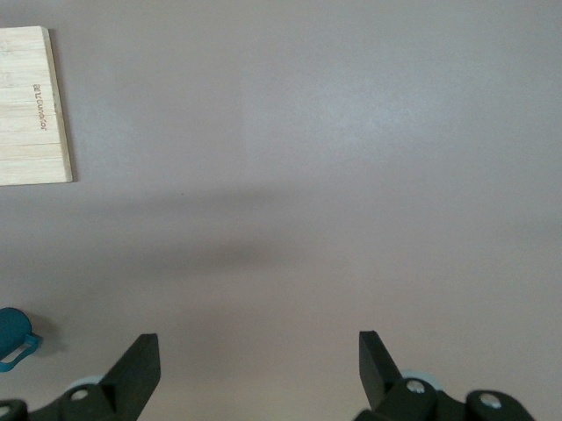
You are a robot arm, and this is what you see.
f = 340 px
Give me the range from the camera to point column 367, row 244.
Roughly 55 cm
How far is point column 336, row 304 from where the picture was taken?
Roughly 58 cm
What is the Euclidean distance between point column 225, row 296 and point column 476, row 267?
Roughly 42 cm
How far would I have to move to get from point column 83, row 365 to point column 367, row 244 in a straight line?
Roughly 56 cm
